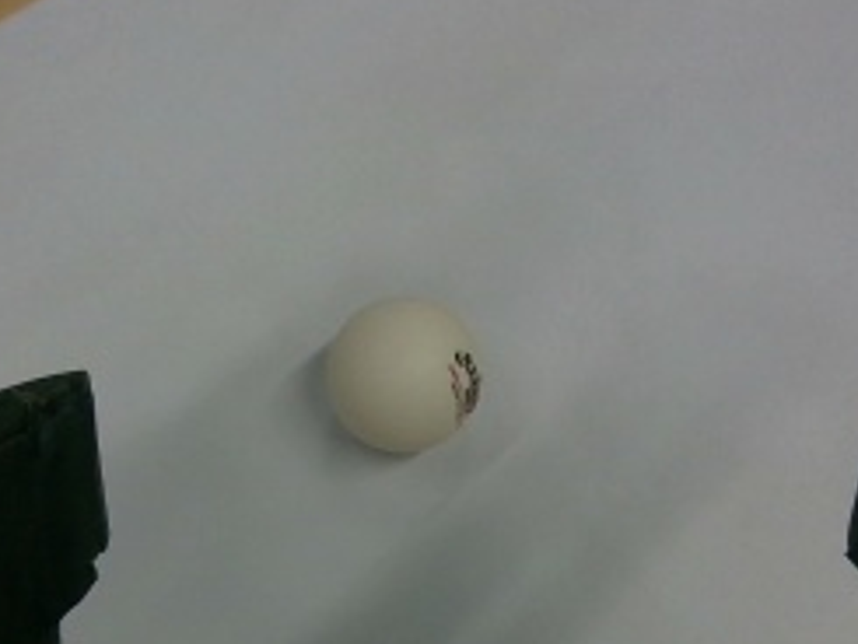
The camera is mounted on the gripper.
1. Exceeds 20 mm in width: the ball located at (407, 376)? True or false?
true
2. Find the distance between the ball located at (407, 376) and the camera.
18 cm
